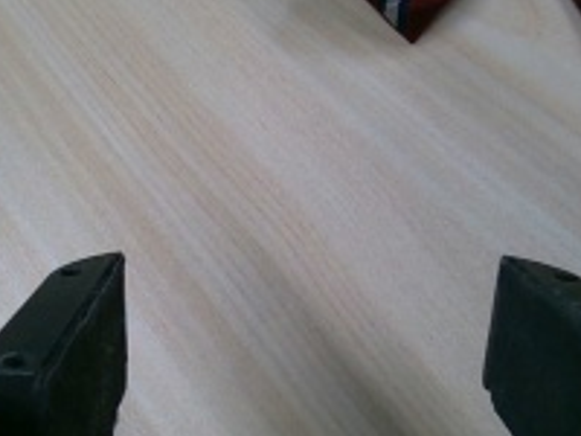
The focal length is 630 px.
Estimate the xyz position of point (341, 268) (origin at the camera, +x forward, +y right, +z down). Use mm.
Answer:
(147, 11, 12)

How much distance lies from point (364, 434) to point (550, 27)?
0.356 ft

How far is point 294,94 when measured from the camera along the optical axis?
0.536ft

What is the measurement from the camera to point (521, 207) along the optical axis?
0.484 feet

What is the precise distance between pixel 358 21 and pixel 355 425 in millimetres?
102

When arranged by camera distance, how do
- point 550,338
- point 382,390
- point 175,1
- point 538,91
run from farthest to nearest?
point 175,1, point 538,91, point 382,390, point 550,338

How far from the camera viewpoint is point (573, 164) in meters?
0.150

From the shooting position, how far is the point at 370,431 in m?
0.134

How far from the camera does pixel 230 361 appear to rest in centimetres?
14.2

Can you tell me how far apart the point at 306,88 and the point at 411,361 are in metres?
0.073

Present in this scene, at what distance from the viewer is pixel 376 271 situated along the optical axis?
5.74 inches

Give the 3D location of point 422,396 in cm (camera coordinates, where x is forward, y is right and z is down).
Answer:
(13.5, 2.8, 3.8)

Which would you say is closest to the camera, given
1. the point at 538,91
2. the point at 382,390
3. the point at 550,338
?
the point at 550,338

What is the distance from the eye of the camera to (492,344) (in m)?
0.101

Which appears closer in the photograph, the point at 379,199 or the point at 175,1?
the point at 379,199

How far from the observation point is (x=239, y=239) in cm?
15.2

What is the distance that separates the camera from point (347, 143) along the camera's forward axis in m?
0.157

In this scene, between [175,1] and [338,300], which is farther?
[175,1]

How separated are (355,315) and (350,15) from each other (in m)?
0.080

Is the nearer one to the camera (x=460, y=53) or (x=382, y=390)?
(x=382, y=390)

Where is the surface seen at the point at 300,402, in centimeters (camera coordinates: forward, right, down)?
(13.7, 0.2, 4.1)

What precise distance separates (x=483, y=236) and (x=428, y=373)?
0.034 meters

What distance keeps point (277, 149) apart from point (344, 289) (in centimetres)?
3.9
